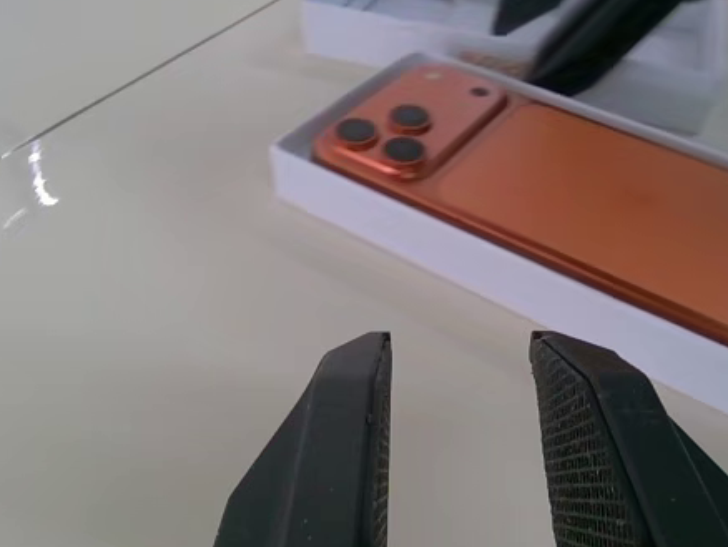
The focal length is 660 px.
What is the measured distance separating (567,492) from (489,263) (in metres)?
0.118

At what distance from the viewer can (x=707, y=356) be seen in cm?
16.4

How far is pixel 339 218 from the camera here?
0.222 meters

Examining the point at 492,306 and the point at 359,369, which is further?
the point at 492,306

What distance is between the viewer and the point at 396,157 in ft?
0.683

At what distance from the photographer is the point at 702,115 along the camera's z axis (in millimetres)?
260

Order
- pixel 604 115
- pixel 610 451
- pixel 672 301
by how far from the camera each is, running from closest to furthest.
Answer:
pixel 610 451 < pixel 672 301 < pixel 604 115

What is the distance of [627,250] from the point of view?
18.5 cm

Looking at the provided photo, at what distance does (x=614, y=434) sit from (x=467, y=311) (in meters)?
0.133

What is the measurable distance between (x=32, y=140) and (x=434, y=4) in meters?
0.207

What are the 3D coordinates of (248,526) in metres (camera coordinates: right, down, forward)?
(-0.011, 0.024, 0.062)

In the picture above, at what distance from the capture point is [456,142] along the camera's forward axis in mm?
219

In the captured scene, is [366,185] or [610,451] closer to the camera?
[610,451]

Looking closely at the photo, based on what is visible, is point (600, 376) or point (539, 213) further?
point (539, 213)

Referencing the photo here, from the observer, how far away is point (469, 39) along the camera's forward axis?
0.915 feet

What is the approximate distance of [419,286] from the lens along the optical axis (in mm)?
207

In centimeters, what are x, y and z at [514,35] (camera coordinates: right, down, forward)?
(6.9, -11.0, 30.2)

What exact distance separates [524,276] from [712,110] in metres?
0.154

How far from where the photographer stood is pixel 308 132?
0.230m

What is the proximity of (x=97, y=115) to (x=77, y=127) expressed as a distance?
10mm

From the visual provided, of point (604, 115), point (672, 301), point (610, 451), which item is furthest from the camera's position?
point (604, 115)

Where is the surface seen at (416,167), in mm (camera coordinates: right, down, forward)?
(17, -33, 208)

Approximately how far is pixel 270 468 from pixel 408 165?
0.494 feet
